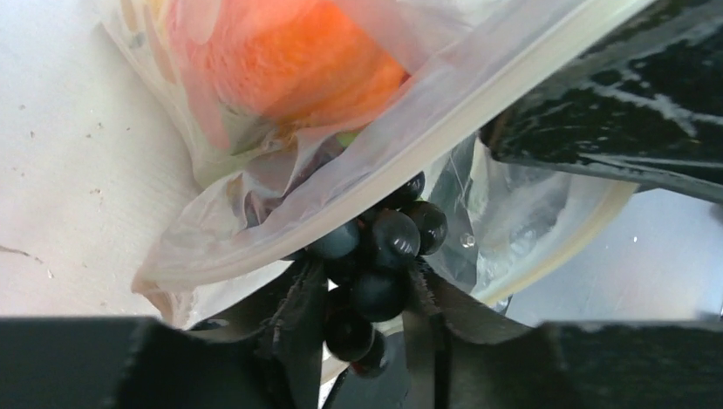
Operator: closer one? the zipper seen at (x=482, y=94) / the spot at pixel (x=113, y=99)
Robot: That's the zipper seen at (x=482, y=94).
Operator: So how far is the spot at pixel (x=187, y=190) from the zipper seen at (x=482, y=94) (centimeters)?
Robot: Looks like 24.8 cm.
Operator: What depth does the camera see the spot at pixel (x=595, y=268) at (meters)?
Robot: I'd estimate 0.424 m.
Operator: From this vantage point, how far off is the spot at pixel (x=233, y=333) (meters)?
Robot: About 0.065 m from the camera.
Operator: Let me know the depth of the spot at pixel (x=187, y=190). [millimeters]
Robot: 262 mm from the camera.
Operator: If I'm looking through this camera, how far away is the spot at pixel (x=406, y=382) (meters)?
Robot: Somewhere near 0.307 m.
